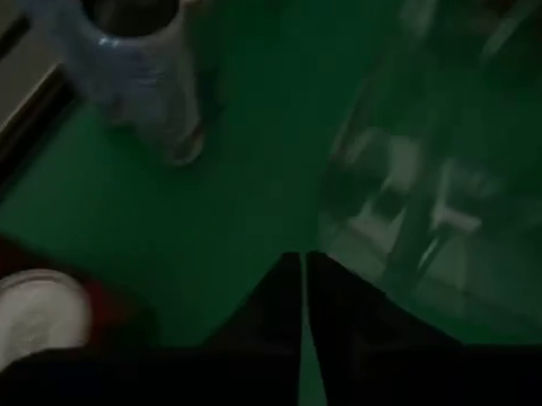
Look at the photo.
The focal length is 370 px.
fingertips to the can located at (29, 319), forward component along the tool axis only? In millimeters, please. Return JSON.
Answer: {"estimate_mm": 49}
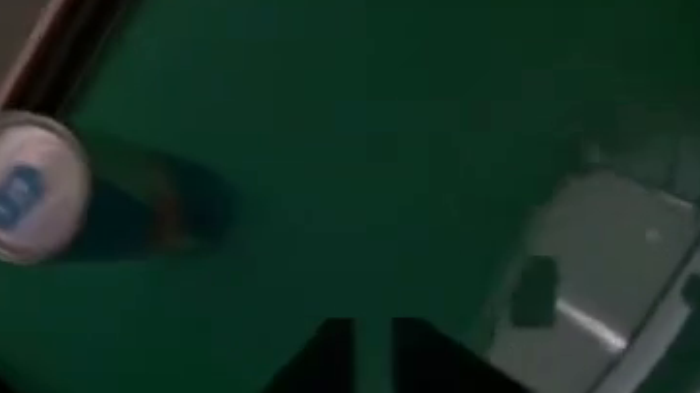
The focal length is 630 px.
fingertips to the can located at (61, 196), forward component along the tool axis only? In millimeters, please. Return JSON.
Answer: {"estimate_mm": 104}
